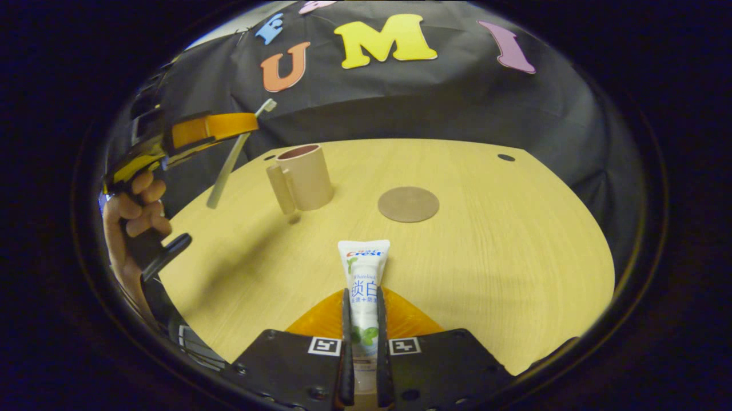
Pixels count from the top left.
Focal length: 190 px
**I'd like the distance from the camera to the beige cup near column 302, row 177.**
257 mm.

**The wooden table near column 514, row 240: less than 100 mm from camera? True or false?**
False.

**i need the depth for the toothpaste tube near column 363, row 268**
145 mm.

